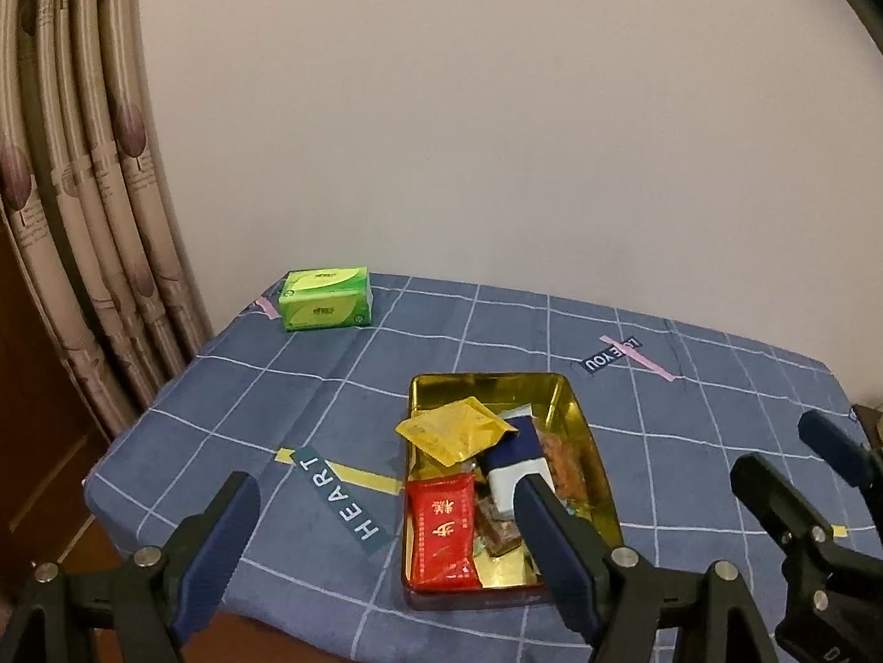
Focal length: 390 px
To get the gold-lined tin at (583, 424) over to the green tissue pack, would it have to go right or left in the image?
left
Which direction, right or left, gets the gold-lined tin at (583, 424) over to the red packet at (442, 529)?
left
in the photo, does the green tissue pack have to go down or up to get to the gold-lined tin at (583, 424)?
down
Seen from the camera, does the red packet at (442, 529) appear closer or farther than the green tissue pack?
closer
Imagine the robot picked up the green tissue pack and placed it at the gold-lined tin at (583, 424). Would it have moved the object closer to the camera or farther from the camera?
closer
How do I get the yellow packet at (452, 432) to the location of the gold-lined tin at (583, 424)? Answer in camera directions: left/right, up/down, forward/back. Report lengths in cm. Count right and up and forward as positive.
13.6, 0.0, 1.2
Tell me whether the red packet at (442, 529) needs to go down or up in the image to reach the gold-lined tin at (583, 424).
up
